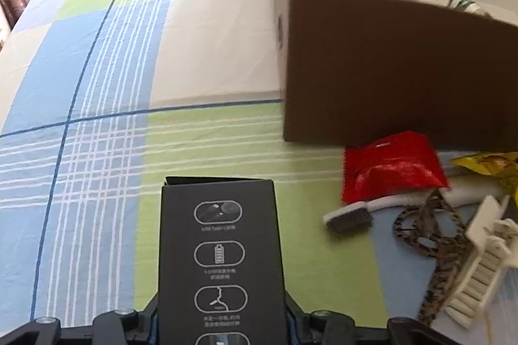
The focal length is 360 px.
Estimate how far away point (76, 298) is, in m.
0.209
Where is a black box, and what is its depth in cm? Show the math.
Position in the image: (221, 288)
Edge pixels: (158, 287), (283, 287)
Size in pixels = 283 - 158 = 125 px
Actual size ≈ 4.1 cm
Depth = focal length × actual size / size in pixels = 360 × 4.1 / 125 = 11.8 cm
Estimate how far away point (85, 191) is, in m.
0.246
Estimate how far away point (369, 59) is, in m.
0.167
